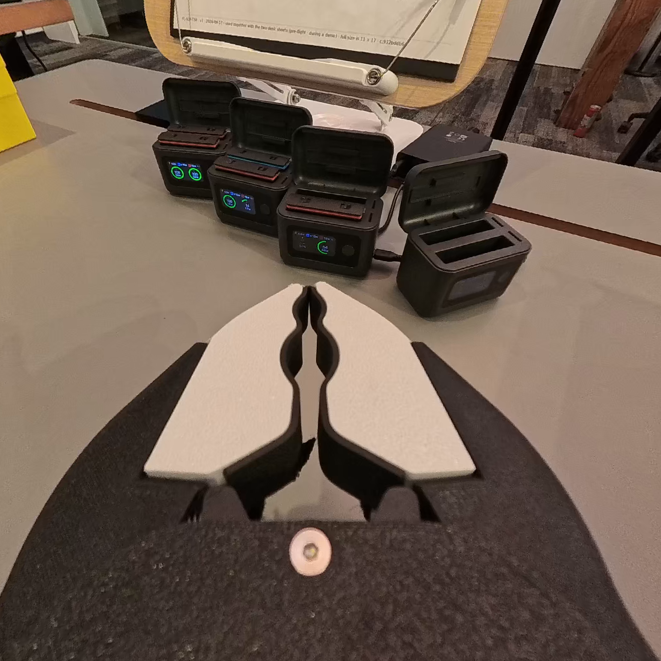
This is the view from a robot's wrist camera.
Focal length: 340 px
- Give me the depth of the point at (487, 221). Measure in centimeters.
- Approx. 25.1 centimeters.
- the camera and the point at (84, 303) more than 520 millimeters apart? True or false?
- False.
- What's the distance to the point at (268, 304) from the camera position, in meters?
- Approx. 0.110 meters.
